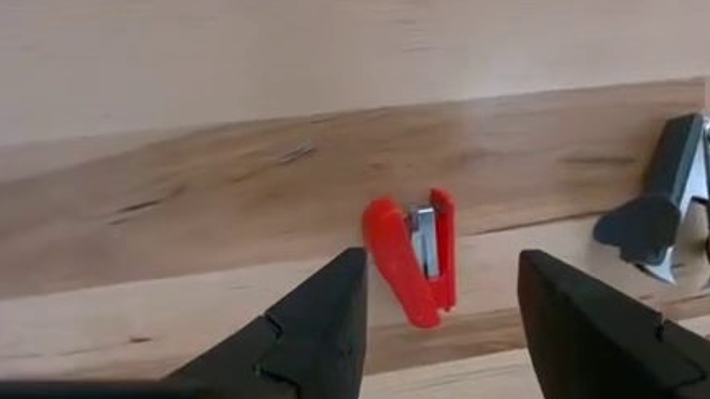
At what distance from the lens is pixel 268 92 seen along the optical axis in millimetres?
154

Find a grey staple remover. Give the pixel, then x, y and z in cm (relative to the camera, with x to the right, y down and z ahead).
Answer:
(671, 173), at (9.8, -0.8, 15.7)

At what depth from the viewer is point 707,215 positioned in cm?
16.6

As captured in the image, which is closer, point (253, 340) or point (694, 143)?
point (253, 340)

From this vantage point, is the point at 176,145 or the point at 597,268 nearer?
the point at 176,145

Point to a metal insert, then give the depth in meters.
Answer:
(424,232), 0.160 meters

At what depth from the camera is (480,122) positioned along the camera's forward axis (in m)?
0.162

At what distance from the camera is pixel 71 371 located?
0.170 metres

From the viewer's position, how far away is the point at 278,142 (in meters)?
0.158

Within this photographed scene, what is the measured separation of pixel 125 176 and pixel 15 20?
48 millimetres

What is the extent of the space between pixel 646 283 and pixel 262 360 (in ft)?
0.546

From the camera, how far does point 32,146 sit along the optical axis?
15.2cm

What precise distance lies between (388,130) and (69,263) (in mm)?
101

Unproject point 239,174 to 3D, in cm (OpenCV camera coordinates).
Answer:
(-3.4, -0.7, 15.9)

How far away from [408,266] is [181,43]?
0.293 feet

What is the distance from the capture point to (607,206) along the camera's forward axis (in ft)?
0.571

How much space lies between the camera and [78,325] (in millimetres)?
166

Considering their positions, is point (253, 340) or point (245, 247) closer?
point (253, 340)

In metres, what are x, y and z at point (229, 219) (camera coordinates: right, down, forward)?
(-0.037, 0.006, 0.163)
